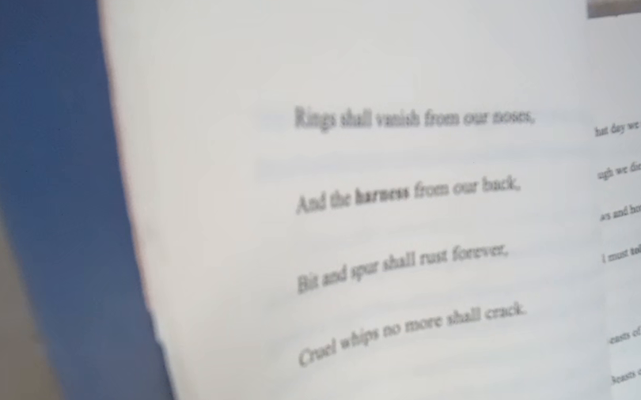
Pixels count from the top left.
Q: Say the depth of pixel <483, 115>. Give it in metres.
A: 0.127 metres
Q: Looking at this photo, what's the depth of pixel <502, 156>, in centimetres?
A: 12.8 centimetres
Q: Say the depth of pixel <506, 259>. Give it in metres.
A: 0.125 metres
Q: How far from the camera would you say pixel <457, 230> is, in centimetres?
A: 11.7 centimetres
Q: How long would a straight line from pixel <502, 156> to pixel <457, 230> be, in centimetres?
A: 2.2 centimetres
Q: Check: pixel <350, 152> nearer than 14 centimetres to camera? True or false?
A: true
